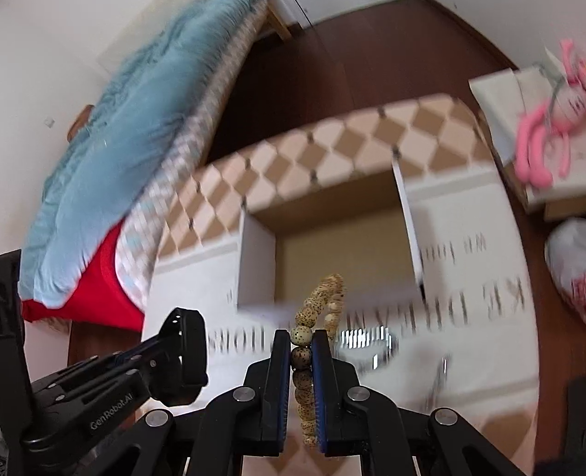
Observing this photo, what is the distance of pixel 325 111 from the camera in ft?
3.88

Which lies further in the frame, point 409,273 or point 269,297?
point 269,297

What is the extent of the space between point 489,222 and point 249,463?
392 mm

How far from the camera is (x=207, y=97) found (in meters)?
0.79

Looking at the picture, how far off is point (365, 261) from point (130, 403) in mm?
263

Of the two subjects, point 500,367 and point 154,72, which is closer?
point 500,367

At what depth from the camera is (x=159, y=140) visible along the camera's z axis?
62.4 cm

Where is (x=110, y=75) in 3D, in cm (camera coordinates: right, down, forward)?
(-169.5, -156.7, 192.5)

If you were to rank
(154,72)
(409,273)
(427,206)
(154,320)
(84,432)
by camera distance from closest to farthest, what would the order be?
1. (84,432)
2. (409,273)
3. (427,206)
4. (154,320)
5. (154,72)

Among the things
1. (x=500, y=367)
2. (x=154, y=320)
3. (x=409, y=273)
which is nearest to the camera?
(x=500, y=367)

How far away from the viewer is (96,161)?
0.54 metres

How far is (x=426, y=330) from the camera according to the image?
0.24 meters

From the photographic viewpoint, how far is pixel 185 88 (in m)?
0.68

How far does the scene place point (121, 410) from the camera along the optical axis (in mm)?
102

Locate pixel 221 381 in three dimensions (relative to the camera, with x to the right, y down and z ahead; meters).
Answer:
(-0.095, 0.184, 0.326)

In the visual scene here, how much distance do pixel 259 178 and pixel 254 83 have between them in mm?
1537

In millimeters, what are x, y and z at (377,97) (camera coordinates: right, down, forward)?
(352, -609, 1076)

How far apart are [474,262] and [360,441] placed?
255mm

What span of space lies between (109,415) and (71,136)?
213.9cm

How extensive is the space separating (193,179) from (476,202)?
0.51m

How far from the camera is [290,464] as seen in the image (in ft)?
0.78

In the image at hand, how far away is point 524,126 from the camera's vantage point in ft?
1.58

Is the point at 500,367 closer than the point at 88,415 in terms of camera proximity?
No
